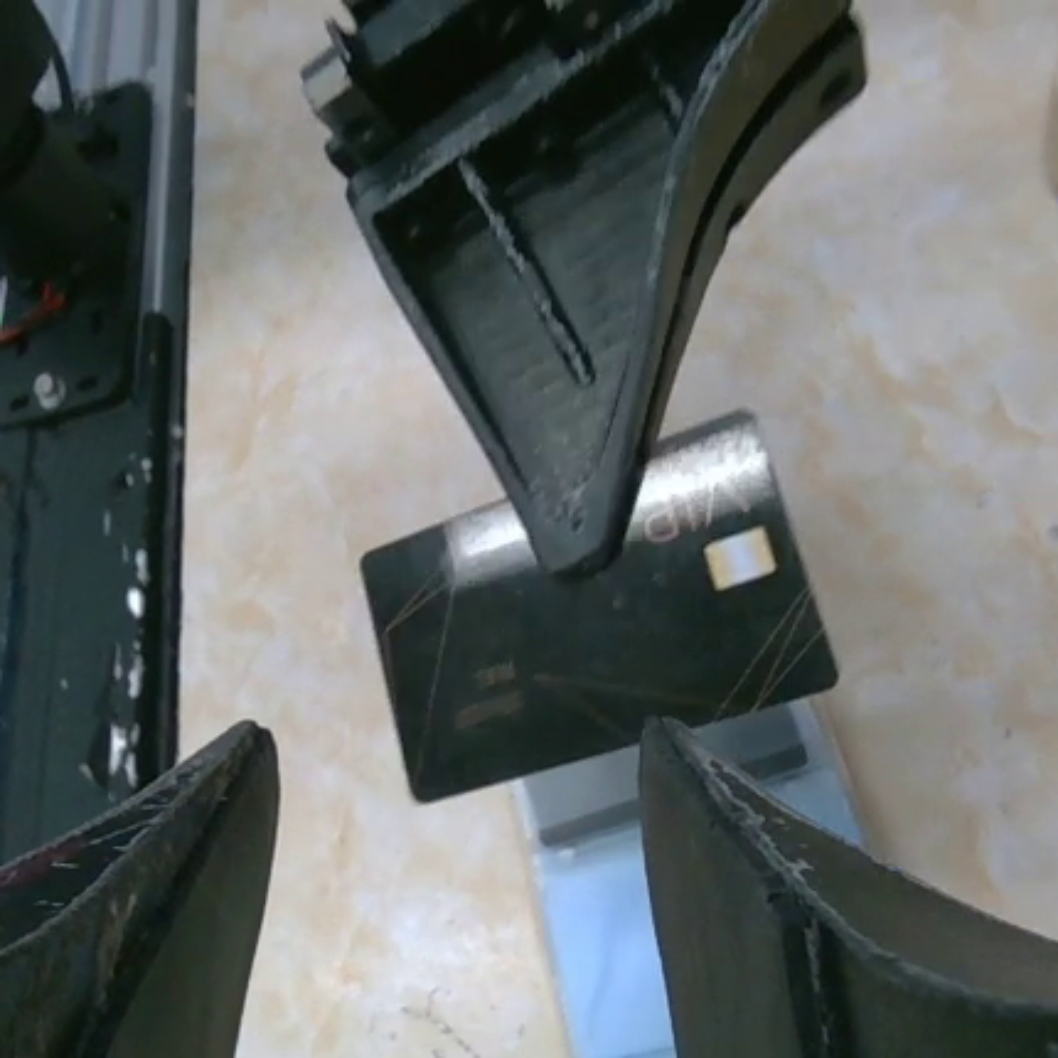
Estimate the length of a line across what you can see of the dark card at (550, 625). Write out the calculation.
Actual size ≈ 8.0 cm
Endpoints: (388, 678), (795, 546)
Apparent size = √((795 − 388)² + (678 − 546)²) = 428 px
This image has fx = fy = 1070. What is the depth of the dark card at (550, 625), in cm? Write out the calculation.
Distance from the camera = focal length × actual size ÷ apparent size = 1070 × 8.0 ÷ 428 = 20.0 cm
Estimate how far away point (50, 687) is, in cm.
42.0
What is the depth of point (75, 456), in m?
0.462
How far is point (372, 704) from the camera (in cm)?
37.7
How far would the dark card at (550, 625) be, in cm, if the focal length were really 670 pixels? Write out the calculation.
Distance from the camera = focal length × actual size ÷ apparent size = 670 × 8.0 ÷ 428 = 12.5 cm
